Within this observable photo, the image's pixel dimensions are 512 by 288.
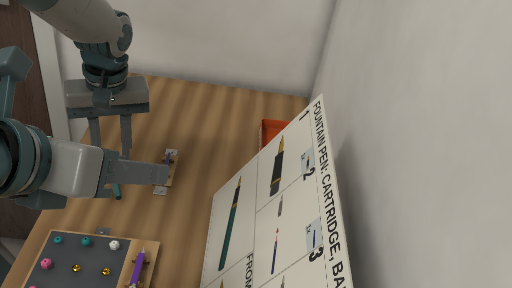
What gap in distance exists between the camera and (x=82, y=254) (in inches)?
27.87

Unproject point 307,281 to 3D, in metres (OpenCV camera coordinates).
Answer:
(0.057, 0.151, 0.489)

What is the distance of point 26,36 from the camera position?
111.8 centimetres

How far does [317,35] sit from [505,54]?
76.5 centimetres

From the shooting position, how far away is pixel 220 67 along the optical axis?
1.153 m

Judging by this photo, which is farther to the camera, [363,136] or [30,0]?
[363,136]

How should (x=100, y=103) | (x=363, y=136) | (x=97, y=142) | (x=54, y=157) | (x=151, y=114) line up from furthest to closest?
(x=151, y=114)
(x=97, y=142)
(x=363, y=136)
(x=100, y=103)
(x=54, y=157)

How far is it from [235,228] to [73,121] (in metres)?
0.786

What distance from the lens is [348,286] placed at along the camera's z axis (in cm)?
43.4

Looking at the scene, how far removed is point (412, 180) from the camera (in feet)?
1.608

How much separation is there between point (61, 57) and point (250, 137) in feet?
1.806

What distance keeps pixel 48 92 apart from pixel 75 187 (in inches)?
36.55

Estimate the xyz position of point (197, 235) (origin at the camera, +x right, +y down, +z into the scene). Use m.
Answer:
(-0.103, 0.161, 0.782)

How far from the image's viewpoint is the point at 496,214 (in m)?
0.334

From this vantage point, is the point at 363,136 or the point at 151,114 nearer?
the point at 363,136

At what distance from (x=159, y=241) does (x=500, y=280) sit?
0.561m

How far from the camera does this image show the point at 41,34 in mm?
1096

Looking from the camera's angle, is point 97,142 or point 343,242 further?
point 97,142

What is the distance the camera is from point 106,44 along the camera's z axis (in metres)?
0.632

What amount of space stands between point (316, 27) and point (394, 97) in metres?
0.545

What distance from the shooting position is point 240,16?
1064 millimetres

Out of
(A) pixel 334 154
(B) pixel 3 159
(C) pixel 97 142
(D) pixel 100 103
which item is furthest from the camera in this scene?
(A) pixel 334 154

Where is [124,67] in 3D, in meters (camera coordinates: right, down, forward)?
(-0.210, -0.122, 0.711)
